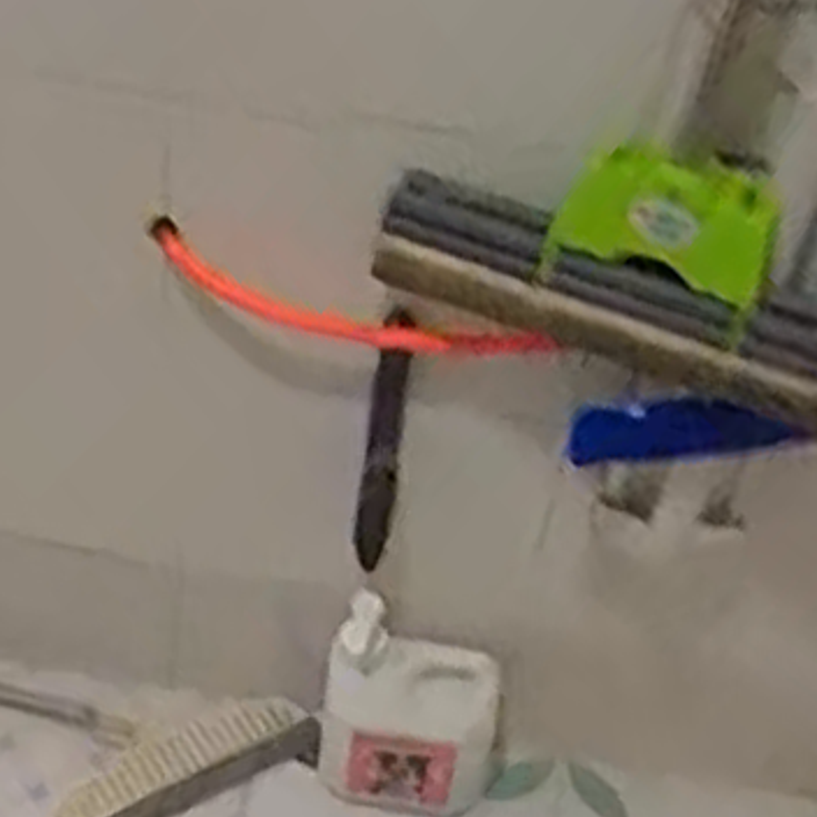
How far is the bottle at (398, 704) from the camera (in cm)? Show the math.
Endpoints: (371, 590), (371, 806)
Real span: about 19.8 cm
Span in the image = 806 - 590 = 216 px
Focal length: about 1610 px
Distance from the camera = focal length * real span / span in the image = 1610 * 19.8 / 216 = 147.6 cm
